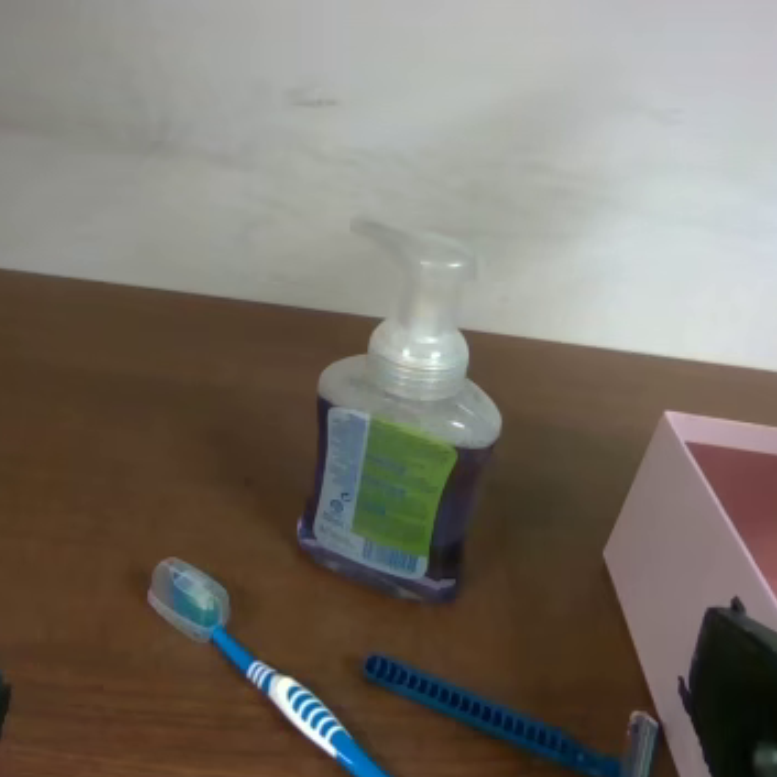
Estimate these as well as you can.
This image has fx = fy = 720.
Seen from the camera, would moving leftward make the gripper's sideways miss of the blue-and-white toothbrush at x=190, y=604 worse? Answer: no
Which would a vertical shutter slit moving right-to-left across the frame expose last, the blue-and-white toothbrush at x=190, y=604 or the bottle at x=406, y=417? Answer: the blue-and-white toothbrush
